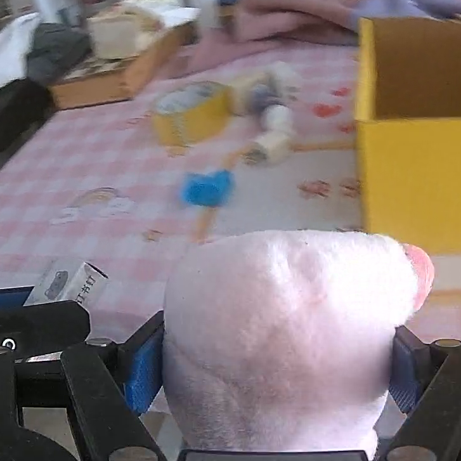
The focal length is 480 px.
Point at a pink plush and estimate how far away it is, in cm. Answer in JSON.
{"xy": [278, 323], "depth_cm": 9.5}
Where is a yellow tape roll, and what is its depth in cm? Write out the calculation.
Pixel: (190, 113)
Edge pixels: (154, 129), (227, 99)
Apparent size = √((227 − 154)² + (129 − 99)²) = 79 px
Physical size ≈ 9.3 cm
Distance = focal length × physical size ÷ apparent size = 480 × 9.3 ÷ 79 = 56.5 cm
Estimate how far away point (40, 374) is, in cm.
8.0
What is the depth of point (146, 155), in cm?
54.3
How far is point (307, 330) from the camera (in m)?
0.10
